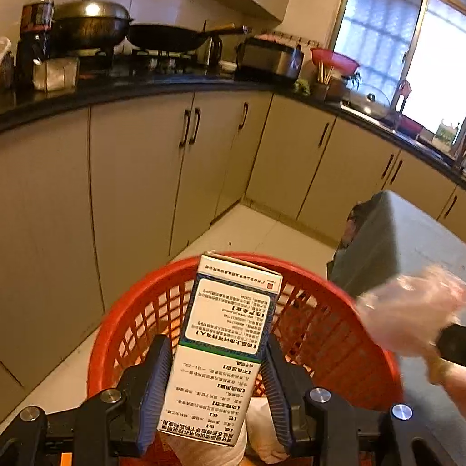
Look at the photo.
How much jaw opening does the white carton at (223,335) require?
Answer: 3.3 centimetres.
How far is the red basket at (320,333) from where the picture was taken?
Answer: 22.8 centimetres.
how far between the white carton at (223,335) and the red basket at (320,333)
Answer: 15.4 centimetres.
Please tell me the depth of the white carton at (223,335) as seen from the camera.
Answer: 10.5 centimetres.
